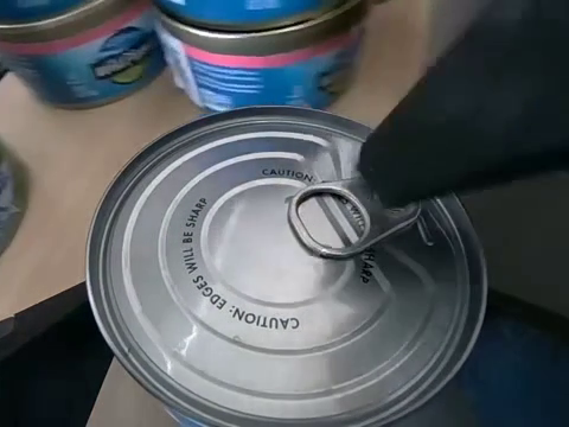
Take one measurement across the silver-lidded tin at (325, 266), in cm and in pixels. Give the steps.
Actual size ~ 8.3 cm
Edge pixels: (87, 266), (484, 266)
Size in the image = 484 - 87 = 397 px
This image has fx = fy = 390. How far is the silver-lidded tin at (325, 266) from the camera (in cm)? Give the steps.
Depth = focal length * actual size / size in the image = 390 * 8.3 / 397 = 8.2 cm
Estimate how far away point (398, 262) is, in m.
0.08
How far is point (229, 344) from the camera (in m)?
0.07
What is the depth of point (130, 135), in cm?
16.6
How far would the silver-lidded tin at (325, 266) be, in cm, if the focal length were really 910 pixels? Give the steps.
Depth = focal length * actual size / size in the image = 910 * 8.3 / 397 = 19.0 cm
